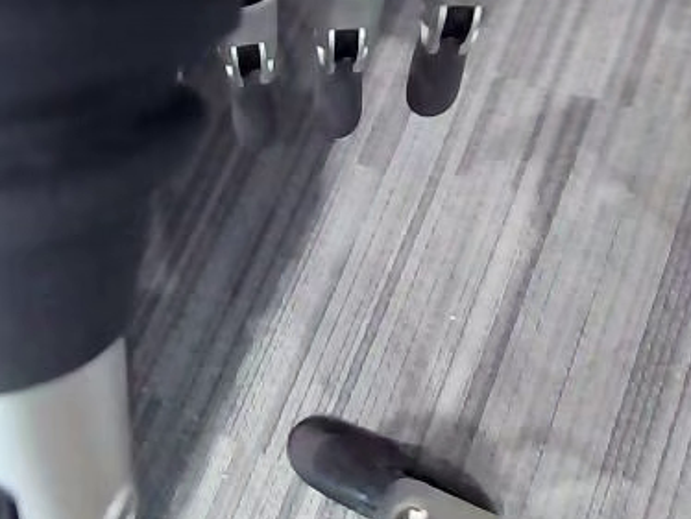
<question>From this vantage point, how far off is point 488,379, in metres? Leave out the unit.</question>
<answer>0.600</answer>
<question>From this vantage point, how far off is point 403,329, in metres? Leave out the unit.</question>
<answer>0.611</answer>
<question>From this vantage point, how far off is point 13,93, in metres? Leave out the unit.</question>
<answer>0.048</answer>
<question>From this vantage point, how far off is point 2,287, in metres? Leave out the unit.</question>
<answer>0.058</answer>
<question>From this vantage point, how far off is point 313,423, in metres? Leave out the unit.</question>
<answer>0.585</answer>
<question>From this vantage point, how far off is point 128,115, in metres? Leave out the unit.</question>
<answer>0.057</answer>
